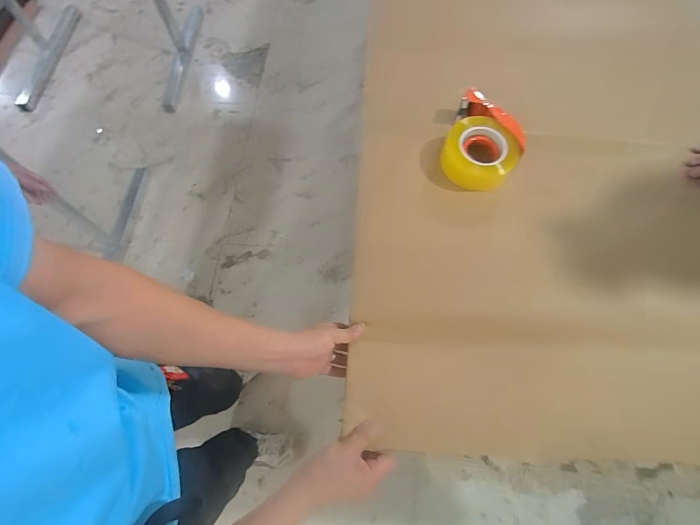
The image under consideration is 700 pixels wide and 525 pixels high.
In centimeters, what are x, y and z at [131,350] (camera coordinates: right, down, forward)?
(-22.5, 9.1, 37.8)

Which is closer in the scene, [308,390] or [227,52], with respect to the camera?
[308,390]

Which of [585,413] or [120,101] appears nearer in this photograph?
[585,413]

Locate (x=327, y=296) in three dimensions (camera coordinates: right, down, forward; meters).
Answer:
(-0.091, 0.135, 1.462)

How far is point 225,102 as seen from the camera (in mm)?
1866

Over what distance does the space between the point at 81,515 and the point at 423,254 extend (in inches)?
22.25

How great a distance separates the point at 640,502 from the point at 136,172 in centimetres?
225.2

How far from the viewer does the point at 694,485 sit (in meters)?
0.446

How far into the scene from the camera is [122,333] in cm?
35.7

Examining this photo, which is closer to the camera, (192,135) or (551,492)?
(551,492)

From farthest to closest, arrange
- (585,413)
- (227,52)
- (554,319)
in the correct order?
(227,52) → (554,319) → (585,413)

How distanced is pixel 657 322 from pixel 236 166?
1.620 metres

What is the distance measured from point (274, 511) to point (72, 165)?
6.180ft

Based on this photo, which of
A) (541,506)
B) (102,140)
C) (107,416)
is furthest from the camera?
(102,140)

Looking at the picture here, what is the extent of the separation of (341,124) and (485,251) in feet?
4.512

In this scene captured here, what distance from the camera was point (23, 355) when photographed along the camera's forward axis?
0.253m

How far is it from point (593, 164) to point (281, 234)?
117.9 cm

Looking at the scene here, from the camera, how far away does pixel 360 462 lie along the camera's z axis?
18.63 inches

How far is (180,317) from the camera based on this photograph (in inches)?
15.40

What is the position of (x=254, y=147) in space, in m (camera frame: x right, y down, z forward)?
(-0.458, -0.552, 1.751)

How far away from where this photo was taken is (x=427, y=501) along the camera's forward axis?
118.7 cm

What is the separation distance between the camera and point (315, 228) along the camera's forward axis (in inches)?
63.19

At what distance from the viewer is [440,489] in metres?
1.196
